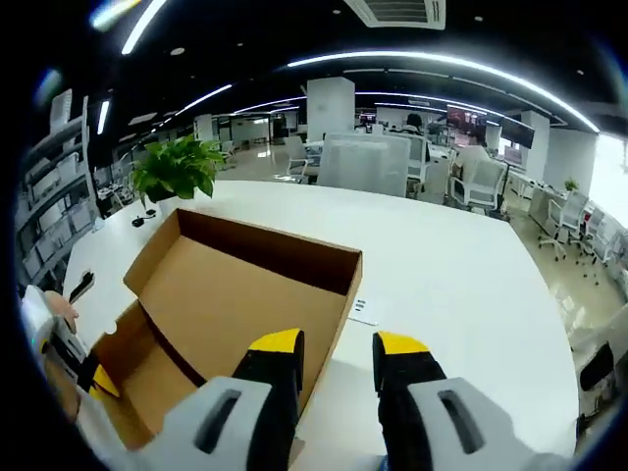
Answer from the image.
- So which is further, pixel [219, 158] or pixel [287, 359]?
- Pixel [219, 158].
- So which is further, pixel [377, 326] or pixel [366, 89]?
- Pixel [366, 89].
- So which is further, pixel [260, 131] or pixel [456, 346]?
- Pixel [260, 131].
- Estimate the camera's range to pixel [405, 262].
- Roughly 16.8 inches.
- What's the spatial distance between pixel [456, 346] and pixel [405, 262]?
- Roughly 8.7 inches.
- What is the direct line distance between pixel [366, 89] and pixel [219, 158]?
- Roughly 201.9 inches.
